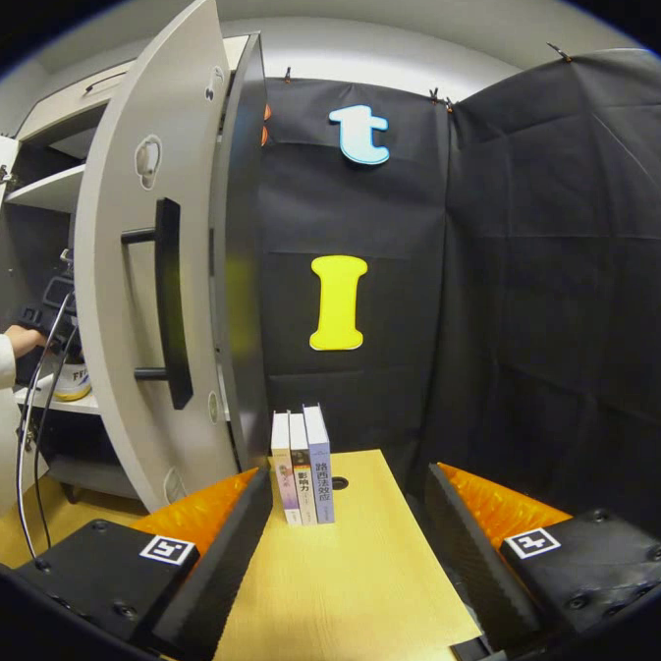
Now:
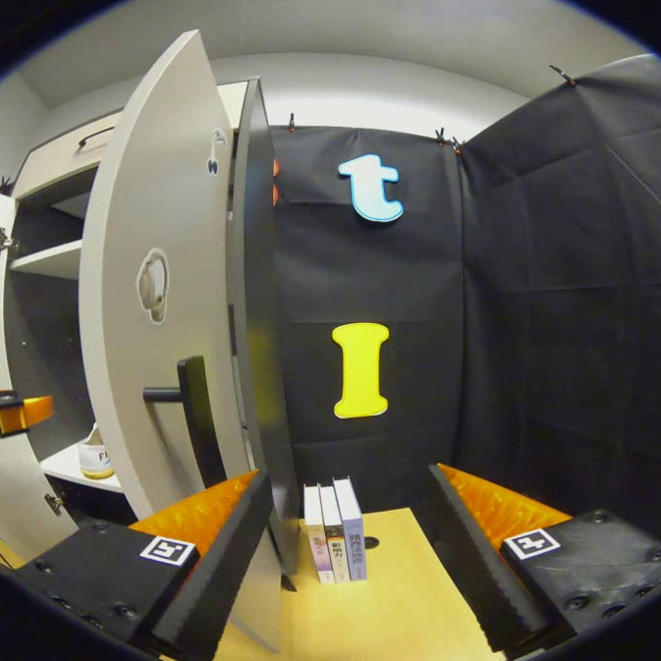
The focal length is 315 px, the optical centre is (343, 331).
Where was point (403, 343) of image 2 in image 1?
[381, 279]
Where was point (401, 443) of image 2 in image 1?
[375, 380]
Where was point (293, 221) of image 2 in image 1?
[280, 160]
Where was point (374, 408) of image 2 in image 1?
[350, 341]
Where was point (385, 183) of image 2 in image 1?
[374, 130]
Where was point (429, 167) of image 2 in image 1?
[419, 120]
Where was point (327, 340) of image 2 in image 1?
[306, 270]
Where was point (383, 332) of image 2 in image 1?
[362, 266]
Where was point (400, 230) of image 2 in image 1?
[385, 174]
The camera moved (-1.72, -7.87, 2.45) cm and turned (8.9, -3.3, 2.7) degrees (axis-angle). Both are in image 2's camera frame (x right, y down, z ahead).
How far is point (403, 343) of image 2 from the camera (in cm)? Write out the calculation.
Same point in image 1: (381, 279)
Lens distortion: too large to triangulate
Depth ≈ 103.1 cm
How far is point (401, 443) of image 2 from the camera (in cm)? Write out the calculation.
Same point in image 1: (375, 380)
Lens distortion: too large to triangulate
Depth ≈ 105.9 cm
